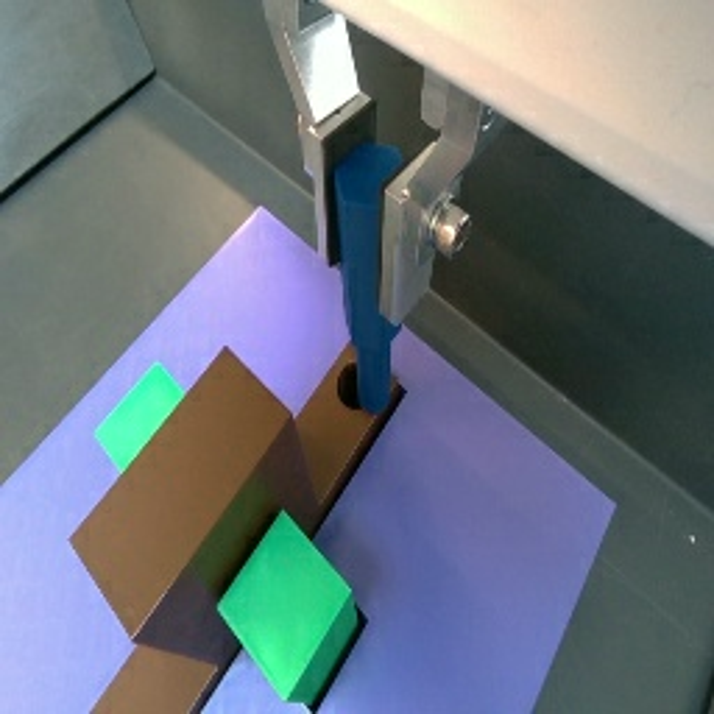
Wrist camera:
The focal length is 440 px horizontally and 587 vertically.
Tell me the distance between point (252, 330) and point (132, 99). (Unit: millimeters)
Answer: 291 mm.
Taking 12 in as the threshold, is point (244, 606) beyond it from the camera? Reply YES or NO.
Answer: NO.
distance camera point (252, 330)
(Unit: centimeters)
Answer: 23.8 cm.
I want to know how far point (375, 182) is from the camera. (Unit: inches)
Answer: 5.0 in.
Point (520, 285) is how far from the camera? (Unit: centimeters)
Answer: 26.2 cm.
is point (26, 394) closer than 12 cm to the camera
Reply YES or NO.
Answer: NO.
